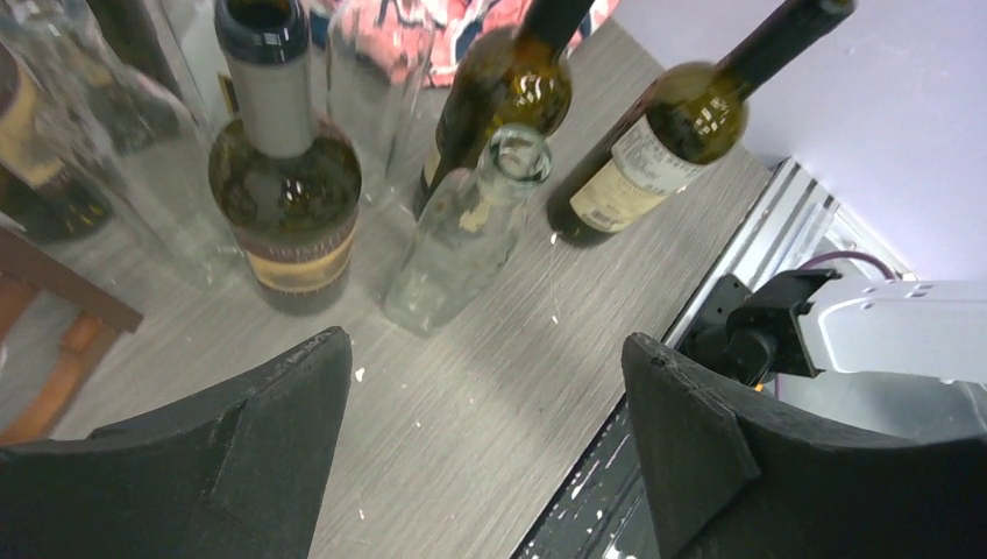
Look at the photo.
Prompt: Is the gripper's alignment error with respect to the labelled bottle at pixel (512, 82) at most 4 cm? (Y/N)
Response: Y

Prompt: If the robot picked up the labelled bottle at pixel (512, 82), would it need to carry it left or right to reach the wine bottle at pixel (676, 133)?
Response: right

Prompt: With respect to the labelled bottle at pixel (512, 82), does the pale printed label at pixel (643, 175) appear down or up in the frame?
Response: down

Prompt: Hey, the gripper's getting a bit close to the pale printed label — which way should it scoot sideways to back off?
Response: left

